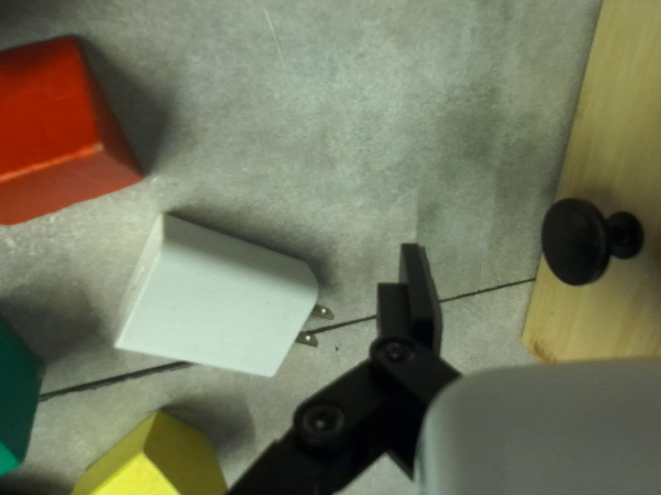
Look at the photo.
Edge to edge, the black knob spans 3 cm.
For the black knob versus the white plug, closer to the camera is the white plug.
